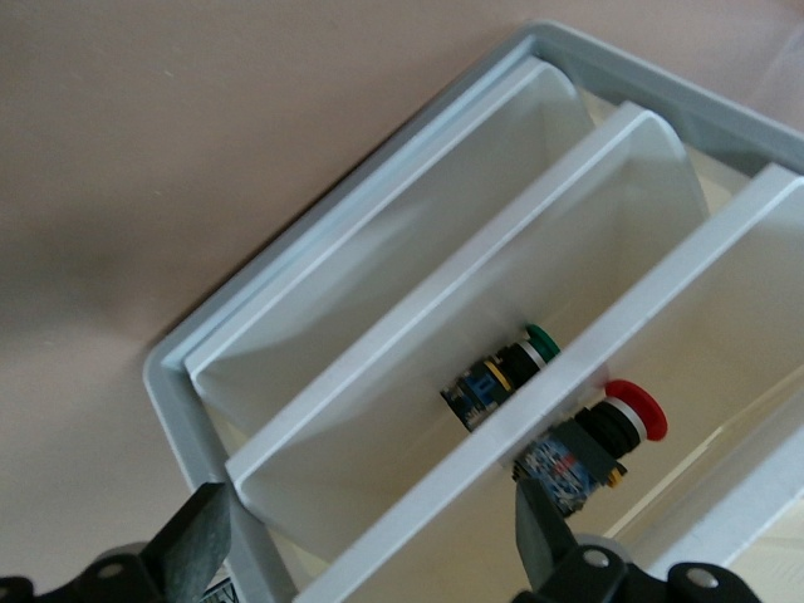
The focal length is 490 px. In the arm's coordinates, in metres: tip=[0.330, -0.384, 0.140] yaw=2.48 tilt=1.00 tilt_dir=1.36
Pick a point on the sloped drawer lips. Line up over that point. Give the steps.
Sloped drawer lips: pixel (431, 488)
Spot straight below the gripper: (211, 235)
Error right in the image ≈ 0.020 m
Error up in the image ≈ -0.017 m
Image right, in the arm's axes = (cos(yaw), sin(yaw)) = (cos(2.48), sin(2.48)) = (-0.789, 0.614)
Image up, in the arm's axes = (-sin(yaw), cos(yaw)) = (-0.614, -0.789)
Move = error right × image right + error up × image up = 0.020 × (-0.789, 0.614) + (-0.017) × (-0.614, -0.789) = (-0.005, 0.026) m
New position = tip + move = (0.330, -0.384) + (-0.005, 0.026) = (0.325, -0.358) m
Distance to move = √((-0.005)² + 0.026²) = 0.026 m
Lined up to begin with (within 0.02 m)? 0.026 ≥ 0.02, so no
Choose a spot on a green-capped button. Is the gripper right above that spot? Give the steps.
Green-capped button: pixel (503, 372)
Spot straight below the gripper: (211, 235)
Error right in the image ≈ 0.105 m
Error up in the image ≈ -0.081 m
Image right, in the arm's axes = (cos(yaw), sin(yaw)) = (cos(2.48), sin(2.48)) = (-0.789, 0.614)
Image up, in the arm's axes = (-sin(yaw), cos(yaw)) = (-0.614, -0.789)
Move = error right × image right + error up × image up = 0.105 × (-0.789, 0.614) + (-0.081) × (-0.614, -0.789) = (-0.033, 0.128) m
New position = tip + move = (0.330, -0.384) + (-0.033, 0.128) = (0.297, -0.256) m
Distance to move = √((-0.033)² + 0.128²) = 0.132 m
Lined up (within 0.02 m)? 0.132 ≥ 0.02, so no
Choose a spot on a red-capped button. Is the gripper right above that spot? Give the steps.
Red-capped button: pixel (624, 407)
Spot straight below the gripper: (211, 235)
Error right in the image ≈ 0.134 m
Error up in the image ≈ -0.064 m
Image right, in the arm's axes = (cos(yaw), sin(yaw)) = (cos(2.48), sin(2.48)) = (-0.789, 0.614)
Image up, in the arm's axes = (-sin(yaw), cos(yaw)) = (-0.614, -0.789)
Move = error right × image right + error up × image up = 0.134 × (-0.789, 0.614) + (-0.064) × (-0.614, -0.789) = (-0.066, 0.133) m
New position = tip + move = (0.330, -0.384) + (-0.066, 0.133) = (0.264, -0.251) m
Distance to move = √((-0.066)² + 0.133²) = 0.148 m
Lined up (within 0.02 m)? 0.148 ≥ 0.02, so no
